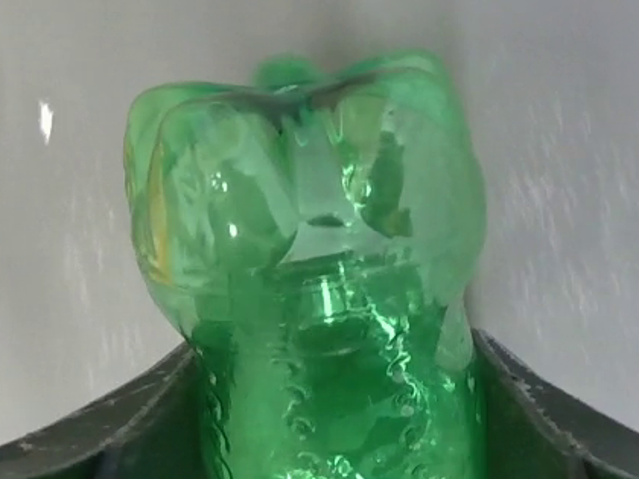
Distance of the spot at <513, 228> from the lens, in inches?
approx. 5.8 inches
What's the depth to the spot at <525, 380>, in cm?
approx. 10.4 centimeters
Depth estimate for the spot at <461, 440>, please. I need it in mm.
approx. 110 millimeters
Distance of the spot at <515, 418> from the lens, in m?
approx. 0.097 meters
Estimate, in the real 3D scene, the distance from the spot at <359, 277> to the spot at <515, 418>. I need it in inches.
approx. 1.4 inches
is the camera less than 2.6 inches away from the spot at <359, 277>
nope
